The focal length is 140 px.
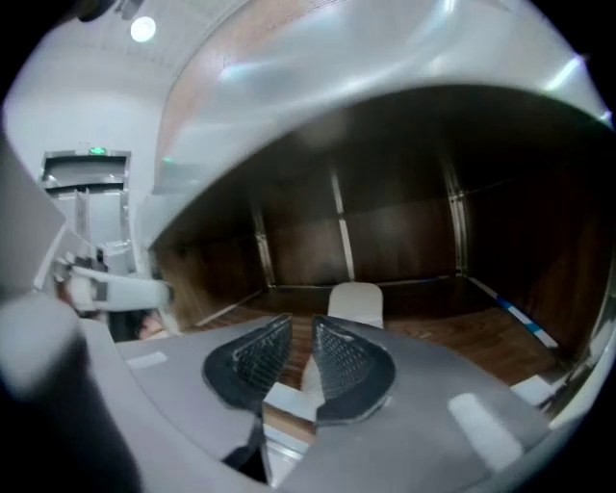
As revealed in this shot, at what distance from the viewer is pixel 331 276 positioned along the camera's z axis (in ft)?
1.677

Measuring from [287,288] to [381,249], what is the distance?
39.1 centimetres

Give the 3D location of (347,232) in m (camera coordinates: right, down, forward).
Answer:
(0.140, -0.033, 0.461)

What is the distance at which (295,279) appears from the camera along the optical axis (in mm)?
580

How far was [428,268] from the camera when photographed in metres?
0.372

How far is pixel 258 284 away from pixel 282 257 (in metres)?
0.166

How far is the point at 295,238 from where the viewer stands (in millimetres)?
548

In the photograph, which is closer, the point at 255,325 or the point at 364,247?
the point at 255,325

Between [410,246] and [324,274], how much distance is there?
0.304 metres

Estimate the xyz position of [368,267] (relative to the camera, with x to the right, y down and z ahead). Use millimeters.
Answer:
(208, 81, 453)

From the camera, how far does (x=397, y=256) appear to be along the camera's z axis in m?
0.409

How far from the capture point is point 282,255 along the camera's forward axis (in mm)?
585

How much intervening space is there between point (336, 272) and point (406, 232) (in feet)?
0.872

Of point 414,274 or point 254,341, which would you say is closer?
point 254,341

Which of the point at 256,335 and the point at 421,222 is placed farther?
the point at 421,222

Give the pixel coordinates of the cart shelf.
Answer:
[463,340]

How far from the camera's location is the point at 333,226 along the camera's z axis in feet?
1.568

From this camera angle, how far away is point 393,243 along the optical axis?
409 mm
